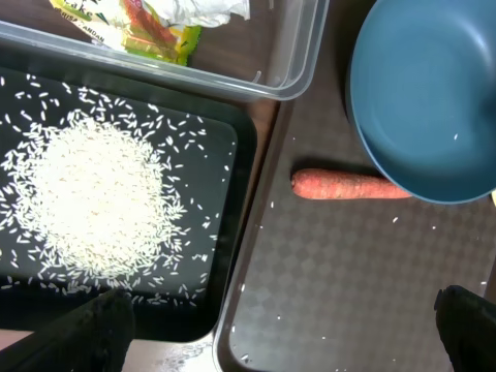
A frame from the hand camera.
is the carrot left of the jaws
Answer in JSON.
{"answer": false}

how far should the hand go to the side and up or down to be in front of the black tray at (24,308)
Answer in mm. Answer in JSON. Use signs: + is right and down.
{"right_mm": -197, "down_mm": 123}

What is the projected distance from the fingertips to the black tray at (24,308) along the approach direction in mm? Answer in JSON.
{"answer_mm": 116}

